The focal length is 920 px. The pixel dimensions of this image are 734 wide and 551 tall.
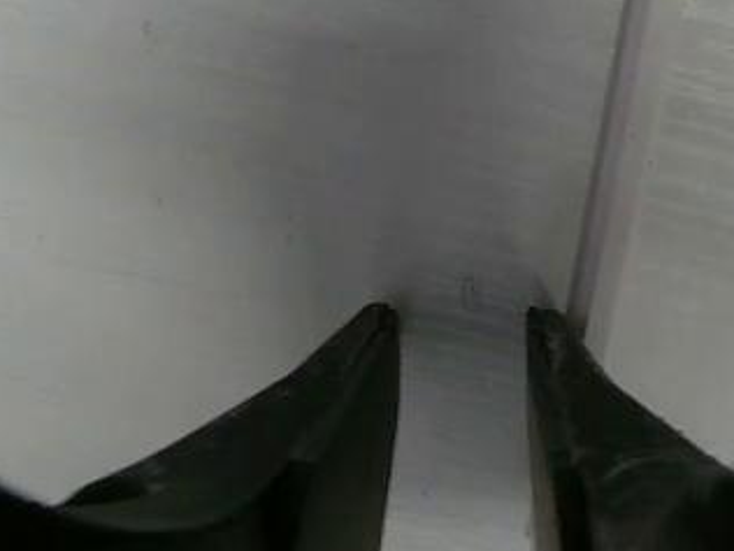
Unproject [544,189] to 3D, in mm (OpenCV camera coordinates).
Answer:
(26, -13, 133)

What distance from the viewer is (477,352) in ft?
0.501

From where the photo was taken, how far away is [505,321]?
5.83 inches

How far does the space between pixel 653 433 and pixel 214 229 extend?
0.265 feet

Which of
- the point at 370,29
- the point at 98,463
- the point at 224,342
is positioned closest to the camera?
the point at 370,29

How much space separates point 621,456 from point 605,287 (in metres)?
0.061

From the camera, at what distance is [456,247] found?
141mm

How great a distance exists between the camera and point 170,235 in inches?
5.86

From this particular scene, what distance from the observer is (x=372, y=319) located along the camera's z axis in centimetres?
13.6

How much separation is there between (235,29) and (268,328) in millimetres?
52

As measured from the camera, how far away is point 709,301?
0.456 ft

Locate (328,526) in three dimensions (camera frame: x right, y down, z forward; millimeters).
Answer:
(-3, 25, 92)

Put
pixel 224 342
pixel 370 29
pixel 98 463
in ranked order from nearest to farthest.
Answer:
pixel 370 29
pixel 224 342
pixel 98 463

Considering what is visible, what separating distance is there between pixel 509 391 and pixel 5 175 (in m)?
0.088

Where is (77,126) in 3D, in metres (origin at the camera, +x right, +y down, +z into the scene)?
(-0.042, -0.022, 0.140)

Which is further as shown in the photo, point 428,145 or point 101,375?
point 101,375

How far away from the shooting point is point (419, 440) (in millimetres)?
166

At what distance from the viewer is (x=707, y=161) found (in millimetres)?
125

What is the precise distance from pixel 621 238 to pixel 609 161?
0.013 meters

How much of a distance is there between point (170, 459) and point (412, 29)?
6.5cm

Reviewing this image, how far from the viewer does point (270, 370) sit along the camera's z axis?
0.162m

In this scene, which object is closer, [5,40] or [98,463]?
[5,40]
